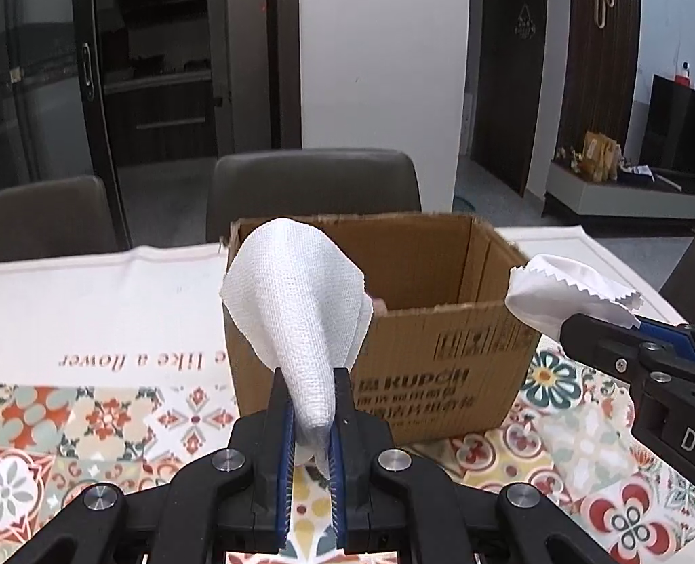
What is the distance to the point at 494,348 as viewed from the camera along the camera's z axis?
0.283 metres

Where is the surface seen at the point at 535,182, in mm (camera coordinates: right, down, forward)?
(1320, -679, 2646)

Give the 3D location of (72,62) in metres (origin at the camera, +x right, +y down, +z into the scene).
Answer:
(-0.972, -0.799, 1.107)

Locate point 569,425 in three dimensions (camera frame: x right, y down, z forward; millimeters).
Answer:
(223, 141, 356)

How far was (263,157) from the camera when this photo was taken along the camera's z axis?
0.679 metres

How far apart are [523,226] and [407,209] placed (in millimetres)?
1988

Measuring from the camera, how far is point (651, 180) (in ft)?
7.289

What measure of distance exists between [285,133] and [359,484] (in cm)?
138.9

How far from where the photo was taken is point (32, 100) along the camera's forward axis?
113.7 cm

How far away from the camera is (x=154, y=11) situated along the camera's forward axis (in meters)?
2.564

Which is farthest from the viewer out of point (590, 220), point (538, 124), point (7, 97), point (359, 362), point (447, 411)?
point (538, 124)

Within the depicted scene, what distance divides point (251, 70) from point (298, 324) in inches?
59.16

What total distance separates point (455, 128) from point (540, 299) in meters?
1.418

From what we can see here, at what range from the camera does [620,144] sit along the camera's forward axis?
237.3 centimetres

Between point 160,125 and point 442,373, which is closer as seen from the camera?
point 442,373

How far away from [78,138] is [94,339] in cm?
127.1

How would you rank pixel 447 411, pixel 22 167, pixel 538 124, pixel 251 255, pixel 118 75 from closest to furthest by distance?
pixel 251 255
pixel 447 411
pixel 22 167
pixel 538 124
pixel 118 75

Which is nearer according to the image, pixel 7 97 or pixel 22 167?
pixel 7 97

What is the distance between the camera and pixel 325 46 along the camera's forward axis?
119.2cm

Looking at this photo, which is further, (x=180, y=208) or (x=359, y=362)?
(x=180, y=208)

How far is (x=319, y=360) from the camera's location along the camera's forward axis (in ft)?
0.342

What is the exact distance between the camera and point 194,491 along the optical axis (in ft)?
0.210

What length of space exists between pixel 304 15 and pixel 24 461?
4.371ft
